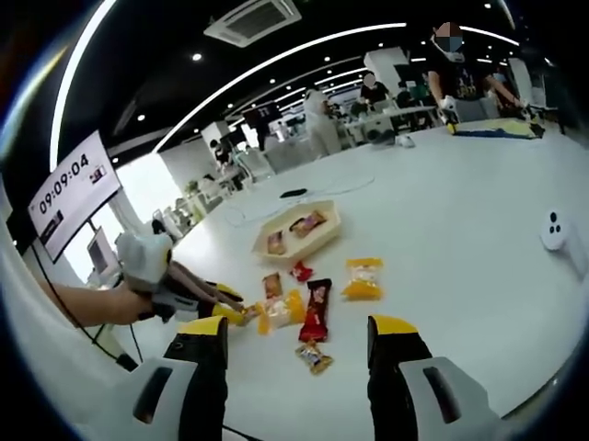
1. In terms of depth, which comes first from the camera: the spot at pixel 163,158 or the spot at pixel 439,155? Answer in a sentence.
Looking at the spot at pixel 163,158 and the spot at pixel 439,155, the camera sits closer to the spot at pixel 439,155.
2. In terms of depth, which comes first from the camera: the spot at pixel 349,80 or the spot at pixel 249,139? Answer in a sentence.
Looking at the spot at pixel 349,80 and the spot at pixel 249,139, the camera sits closer to the spot at pixel 249,139.
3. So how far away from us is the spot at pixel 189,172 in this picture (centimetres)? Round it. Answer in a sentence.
From the viewpoint of this photo, the spot at pixel 189,172 is 482 centimetres away.
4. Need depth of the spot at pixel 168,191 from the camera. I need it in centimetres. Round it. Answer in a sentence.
The camera is separated from the spot at pixel 168,191 by 440 centimetres.
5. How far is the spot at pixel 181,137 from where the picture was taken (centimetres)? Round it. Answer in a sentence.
The spot at pixel 181,137 lies at roughly 466 centimetres from the camera.
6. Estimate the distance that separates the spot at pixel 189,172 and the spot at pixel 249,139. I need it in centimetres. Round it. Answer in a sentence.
As the crow flies, the spot at pixel 189,172 to the spot at pixel 249,139 is 224 centimetres.
